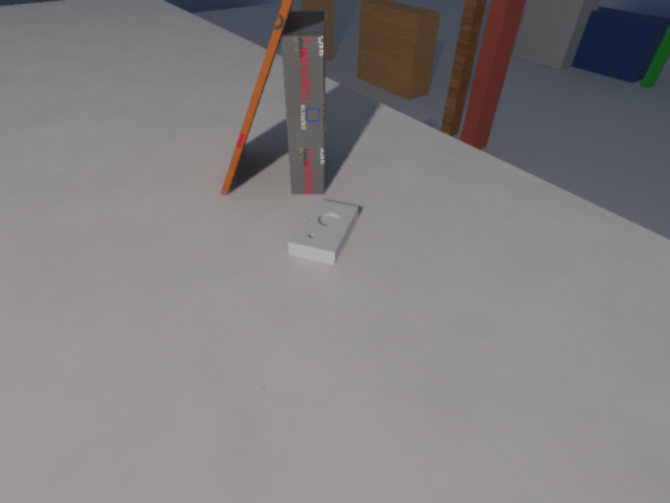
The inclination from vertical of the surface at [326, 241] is 90 deg.
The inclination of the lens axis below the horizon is 41 deg.
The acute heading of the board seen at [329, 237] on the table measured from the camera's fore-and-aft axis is 18 deg.
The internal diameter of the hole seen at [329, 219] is 0.7 in.
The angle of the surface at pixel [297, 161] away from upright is 0 deg.
